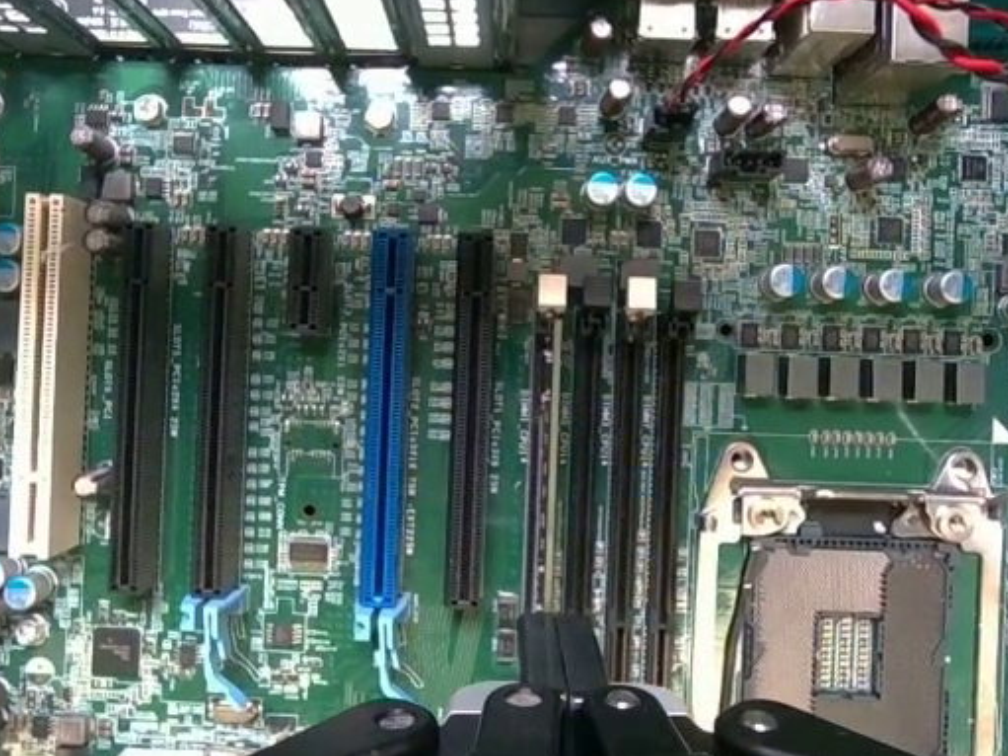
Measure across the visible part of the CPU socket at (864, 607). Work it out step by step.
Physical size ≈ 7.7 cm
Opposite edges: (692, 600), (1000, 614)
Size in pixels = √((1000 - 692)² + (614 - 600)²) = 308 px
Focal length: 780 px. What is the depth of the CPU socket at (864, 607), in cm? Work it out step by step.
Distance = focal length × physical size / size in pixels = 780 × 7.7 / 308 = 19.5 cm
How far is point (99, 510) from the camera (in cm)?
19.3
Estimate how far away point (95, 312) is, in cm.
19.3
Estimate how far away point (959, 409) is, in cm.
19.3
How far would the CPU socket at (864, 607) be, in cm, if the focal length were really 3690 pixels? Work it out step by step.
Distance = focal length × physical size / size in pixels = 3690 × 7.7 / 308 = 92.2 cm
